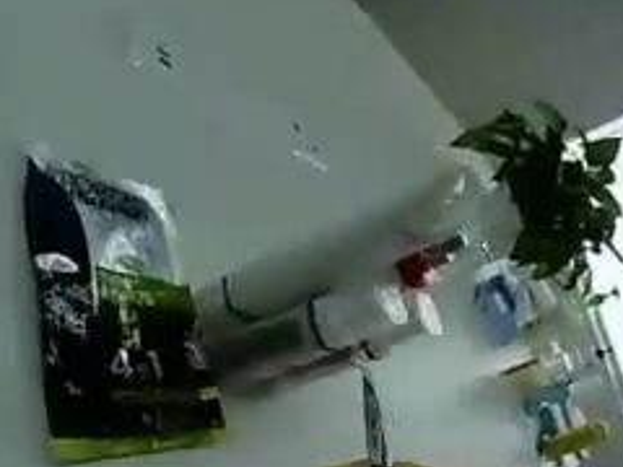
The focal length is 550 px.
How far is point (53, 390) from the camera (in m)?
0.20
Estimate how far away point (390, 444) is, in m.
0.46
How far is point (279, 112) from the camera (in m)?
0.56
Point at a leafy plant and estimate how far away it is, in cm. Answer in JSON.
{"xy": [554, 172], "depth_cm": 101.9}
